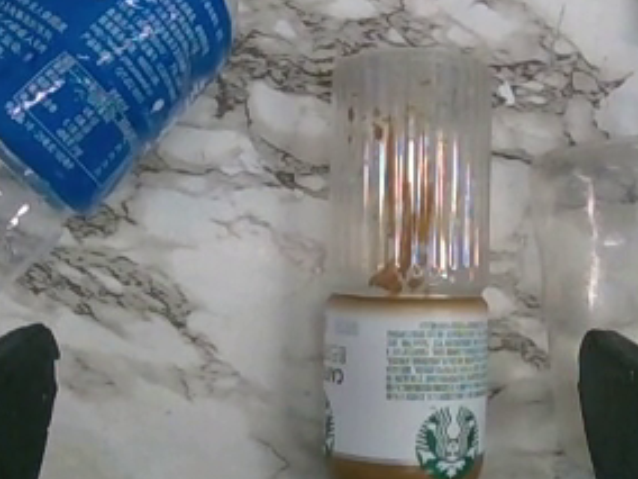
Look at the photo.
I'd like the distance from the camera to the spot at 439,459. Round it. 0.26 metres
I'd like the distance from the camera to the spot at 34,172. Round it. 0.23 metres
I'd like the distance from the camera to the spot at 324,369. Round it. 0.28 metres
